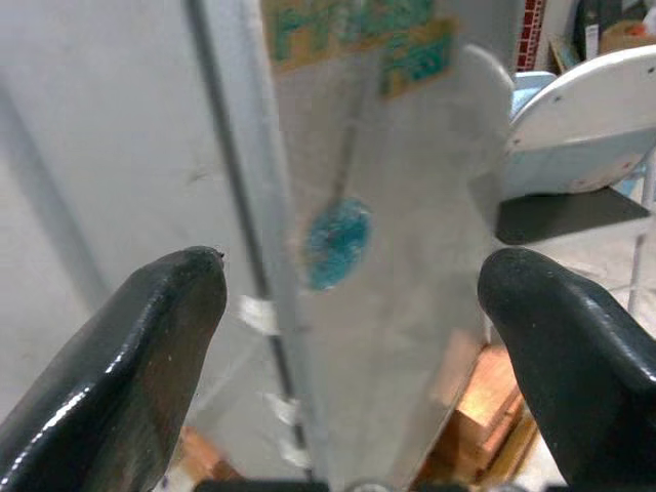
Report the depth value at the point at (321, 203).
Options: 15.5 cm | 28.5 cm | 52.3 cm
28.5 cm
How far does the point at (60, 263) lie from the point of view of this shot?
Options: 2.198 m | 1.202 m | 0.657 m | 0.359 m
0.657 m
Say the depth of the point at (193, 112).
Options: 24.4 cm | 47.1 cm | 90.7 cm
24.4 cm
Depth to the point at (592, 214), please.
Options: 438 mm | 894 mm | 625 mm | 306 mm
894 mm
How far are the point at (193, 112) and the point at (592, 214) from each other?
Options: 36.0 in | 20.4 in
36.0 in
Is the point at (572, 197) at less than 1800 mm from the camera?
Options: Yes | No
Yes
